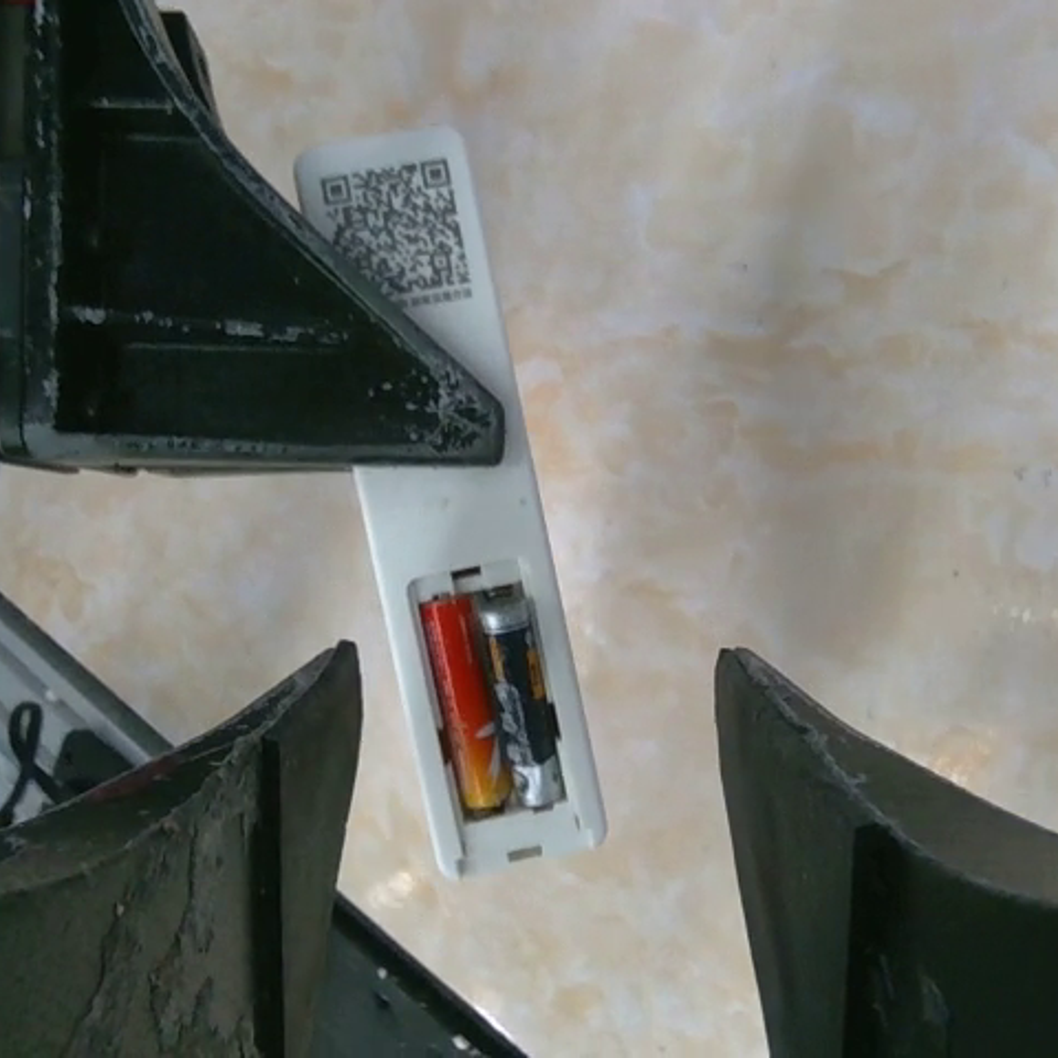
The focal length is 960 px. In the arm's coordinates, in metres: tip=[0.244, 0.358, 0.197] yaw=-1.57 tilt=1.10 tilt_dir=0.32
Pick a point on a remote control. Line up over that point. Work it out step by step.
Remote control: at (452, 521)
Going straight down, the gripper lands at: (851, 669)
Offset right in the image ≈ -0.034 m
Offset up in the image ≈ 0.029 m
Image right, in the arm's axes = (cos(yaw), sin(yaw)) = (cos(-1.57), sin(-1.57)) = (0.001, -1.000)
Image up, in the arm's axes = (-sin(yaw), cos(yaw)) = (1.000, 0.001)
Move = offset right · image right + offset up · image up = -0.034 · (0.001, -1.000) + 0.029 · (1.000, 0.001) = (0.029, 0.034) m
Target = tip + move = (0.244, 0.358) + (0.029, 0.034) = (0.273, 0.392) m
Distance to move = √(0.029² + 0.034²) = 0.045 m
Lined up already (within 0.02 m)? 0.045 ≥ 0.02, so no
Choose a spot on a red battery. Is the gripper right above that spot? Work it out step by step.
Red battery: at (459, 706)
Going straight down, the gripper lands at: (851, 669)
Offset right in the image ≈ -0.036 m
Offset up in the image ≈ -0.007 m
Image right, in the arm's axes = (cos(yaw), sin(yaw)) = (cos(-1.57), sin(-1.57)) = (0.001, -1.000)
Image up, in the arm's axes = (-sin(yaw), cos(yaw)) = (1.000, 0.001)
Move = offset right · image right + offset up · image up = -0.036 · (0.001, -1.000) + (-0.007) · (1.000, 0.001) = (-0.007, 0.036) m
Target = tip + move = (0.244, 0.358) + (-0.007, 0.036) = (0.237, 0.394) m
Distance to move = √((-0.007)² + 0.036²) = 0.037 m
Lined up (within 0.02 m)? 0.037 ≥ 0.02, so no
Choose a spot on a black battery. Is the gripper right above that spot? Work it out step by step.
Black battery: at (516, 695)
Going straight down, the gripper lands at: (851, 669)
Offset right in the image ≈ -0.026 m
Offset up in the image ≈ -0.005 m
Image right, in the arm's axes = (cos(yaw), sin(yaw)) = (cos(-1.57), sin(-1.57)) = (0.001, -1.000)
Image up, in the arm's axes = (-sin(yaw), cos(yaw)) = (1.000, 0.001)
Move = offset right · image right + offset up · image up = -0.026 · (0.001, -1.000) + (-0.005) · (1.000, 0.001) = (-0.005, 0.026) m
Target = tip + move = (0.244, 0.358) + (-0.005, 0.026) = (0.239, 0.384) m
Distance to move = √((-0.005)² + 0.026²) = 0.026 m
Lined up (within 0.02 m)? 0.026 ≥ 0.02, so no
